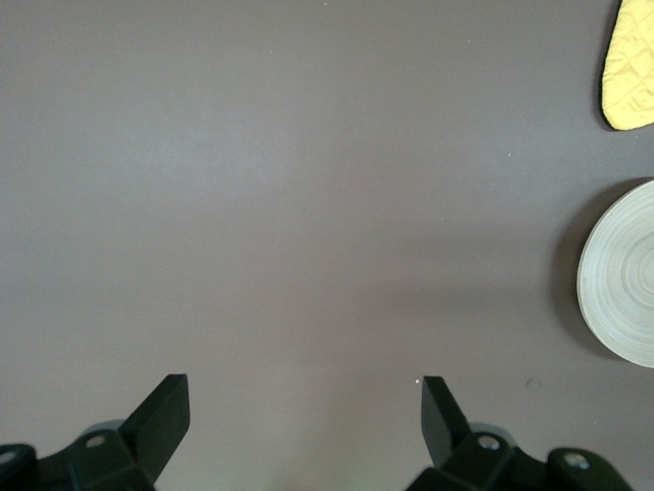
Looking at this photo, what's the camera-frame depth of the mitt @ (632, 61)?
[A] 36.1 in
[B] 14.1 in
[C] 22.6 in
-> [C]
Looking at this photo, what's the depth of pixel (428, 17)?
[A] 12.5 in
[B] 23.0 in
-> [B]
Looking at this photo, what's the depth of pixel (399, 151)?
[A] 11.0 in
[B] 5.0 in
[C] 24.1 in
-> [C]
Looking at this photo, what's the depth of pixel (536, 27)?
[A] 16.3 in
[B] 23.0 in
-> [B]
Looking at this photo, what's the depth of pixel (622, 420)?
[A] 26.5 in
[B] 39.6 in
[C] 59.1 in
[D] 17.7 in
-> [A]
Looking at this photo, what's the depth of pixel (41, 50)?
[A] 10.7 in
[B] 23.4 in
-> [B]
